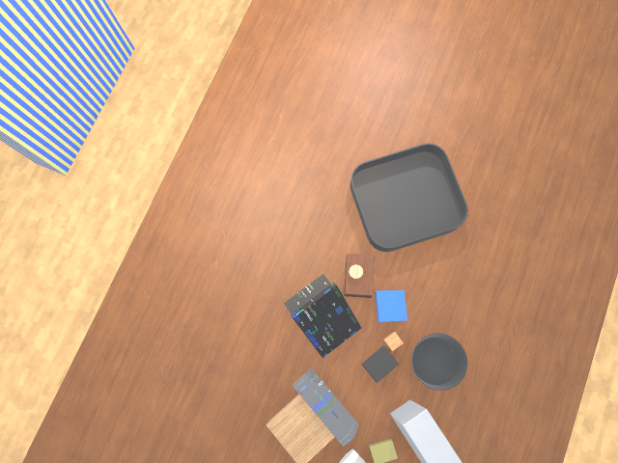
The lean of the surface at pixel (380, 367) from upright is 90°.
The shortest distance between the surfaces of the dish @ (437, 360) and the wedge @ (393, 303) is 5.2 cm.
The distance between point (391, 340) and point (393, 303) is 8.3 cm.
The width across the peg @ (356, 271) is 3.0 cm.
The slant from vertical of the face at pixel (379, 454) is 90°.
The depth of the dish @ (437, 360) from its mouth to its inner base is 4.4 cm.
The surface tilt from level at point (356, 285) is 0°.
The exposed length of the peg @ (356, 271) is 1.1 cm.
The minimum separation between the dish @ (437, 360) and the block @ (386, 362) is 2.6 cm.
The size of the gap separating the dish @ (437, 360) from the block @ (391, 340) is 2.5 cm.
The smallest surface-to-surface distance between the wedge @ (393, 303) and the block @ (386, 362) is 5.1 cm.
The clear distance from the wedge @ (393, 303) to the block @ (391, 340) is 2.3 cm.
